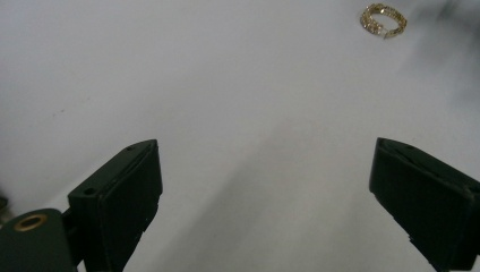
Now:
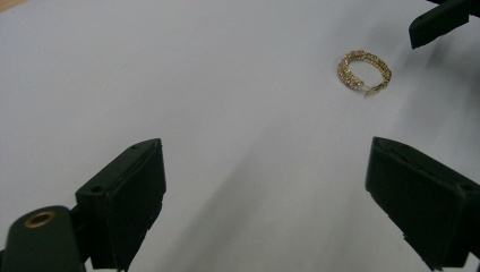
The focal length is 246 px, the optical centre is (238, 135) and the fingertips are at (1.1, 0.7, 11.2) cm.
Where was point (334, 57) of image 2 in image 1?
[357, 10]
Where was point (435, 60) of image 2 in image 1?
[444, 14]
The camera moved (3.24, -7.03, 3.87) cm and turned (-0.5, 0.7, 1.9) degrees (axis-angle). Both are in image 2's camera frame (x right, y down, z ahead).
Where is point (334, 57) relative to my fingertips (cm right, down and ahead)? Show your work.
Same point in image 1: (357, 10)
Lens distortion: small
With the camera's turn undone = (357, 10) rotated by (0.5, -0.7, -1.9) degrees = (350, 4)
Disparity in y = 4 - 57 = -53 px
Pixels from centre = 4 - 135 = -131 px
Depth = (focal length * move down - pixels from centre * move ahead) / disparity = (246 * (-7.03) - (-131) * 3.87) / (-53) = (-1729.38 - (-506.97)) / (-53) = -1222.41 / (-53) = 23.1 cm
Right of the camera = (x - centre x) * depth / focal length = (334 - 238) * 23.1 / 246 = 9.0 cm
Down from the camera = (y - centre y) * depth / focal length = (57 - 135) * 23.1 / 246 = -7.3 cm
From the fingertips = (right, down, depth) - fingertips = (9.0, -7.3, 23.1) - (1.1, 0.7, 11.2) = (7.9, -8.0, 11.9) cm
If I closed now, would that point be between the fingertips? no
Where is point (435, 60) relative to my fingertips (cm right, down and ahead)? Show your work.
Same point in image 1: (444, 14)
Lens distortion: small
With the camera's turn undone = (444, 14) rotated by (0.5, -0.7, -1.9) degrees = (436, 6)
Disparity in y = 6 - 60 = -54 px
Pixels from centre = 6 - 135 = -129 px
Depth = (focal length * move down - pixels from centre * move ahead) / disparity = (246 * (-7.03) - (-129) * 3.87) / (-54) = (-1729.38 - (-499.23)) / (-54) = -1230.15 / (-54) = 22.8 cm
Right of the camera = (x - centre x) * depth / focal length = (435 - 238) * 22.8 / 246 = 18.3 cm
Down from the camera = (y - centre y) * depth / focal length = (60 - 135) * 22.8 / 246 = -7.0 cm
From the fingertips = (right, down, depth) - fingertips = (18.3, -7.0, 22.8) - (1.1, 0.7, 11.2) = (17.2, -7.7, 11.6) cm
If I closed now, would that point be between the fingertips? no
